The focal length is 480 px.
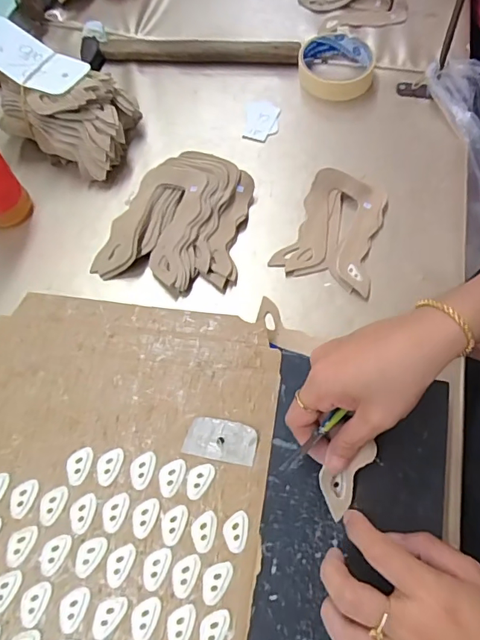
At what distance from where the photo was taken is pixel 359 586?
263 mm

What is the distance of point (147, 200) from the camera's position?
471 mm

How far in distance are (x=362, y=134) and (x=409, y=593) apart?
445 millimetres

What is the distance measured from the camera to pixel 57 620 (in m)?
0.312

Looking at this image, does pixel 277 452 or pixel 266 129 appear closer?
pixel 277 452

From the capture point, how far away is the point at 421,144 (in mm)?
510

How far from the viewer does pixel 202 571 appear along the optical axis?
31.7 centimetres

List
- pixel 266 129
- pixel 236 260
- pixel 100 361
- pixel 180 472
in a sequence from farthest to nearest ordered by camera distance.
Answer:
pixel 266 129 → pixel 236 260 → pixel 100 361 → pixel 180 472

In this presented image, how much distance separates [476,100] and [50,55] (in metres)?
0.469

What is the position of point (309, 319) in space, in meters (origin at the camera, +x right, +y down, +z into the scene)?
(0.064, 0.000, 0.422)

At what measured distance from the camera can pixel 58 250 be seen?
471 millimetres

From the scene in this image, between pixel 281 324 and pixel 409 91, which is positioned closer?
pixel 281 324

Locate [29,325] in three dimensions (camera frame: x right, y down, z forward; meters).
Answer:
(-0.167, 0.005, 0.409)

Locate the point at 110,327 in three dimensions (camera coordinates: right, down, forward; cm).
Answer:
(-10.2, 0.7, 40.2)

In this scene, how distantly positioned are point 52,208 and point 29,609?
34.7 cm

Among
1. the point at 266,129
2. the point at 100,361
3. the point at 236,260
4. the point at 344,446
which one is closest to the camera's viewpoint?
the point at 344,446

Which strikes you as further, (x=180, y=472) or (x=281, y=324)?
(x=281, y=324)

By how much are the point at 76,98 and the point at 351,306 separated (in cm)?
31.3

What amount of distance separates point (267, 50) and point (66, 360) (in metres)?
0.420

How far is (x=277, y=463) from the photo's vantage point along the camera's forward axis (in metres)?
0.347

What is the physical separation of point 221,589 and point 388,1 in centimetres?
67.1

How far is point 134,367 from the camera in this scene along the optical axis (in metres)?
0.386

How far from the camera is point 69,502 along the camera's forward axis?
13.51 inches
